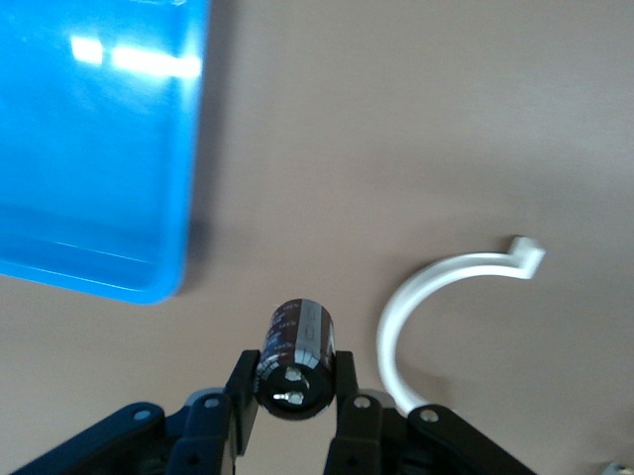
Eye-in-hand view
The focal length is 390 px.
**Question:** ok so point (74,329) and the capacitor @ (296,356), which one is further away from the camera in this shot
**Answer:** Point (74,329)

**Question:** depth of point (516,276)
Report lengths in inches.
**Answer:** 11.1in

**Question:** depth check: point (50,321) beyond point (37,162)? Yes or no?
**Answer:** Yes

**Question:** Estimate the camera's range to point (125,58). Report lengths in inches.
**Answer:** 11.0in

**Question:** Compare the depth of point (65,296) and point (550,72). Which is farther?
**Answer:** Point (65,296)

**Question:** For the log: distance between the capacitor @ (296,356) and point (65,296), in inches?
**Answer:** 12.2in

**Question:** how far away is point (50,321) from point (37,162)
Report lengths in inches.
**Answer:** 5.8in

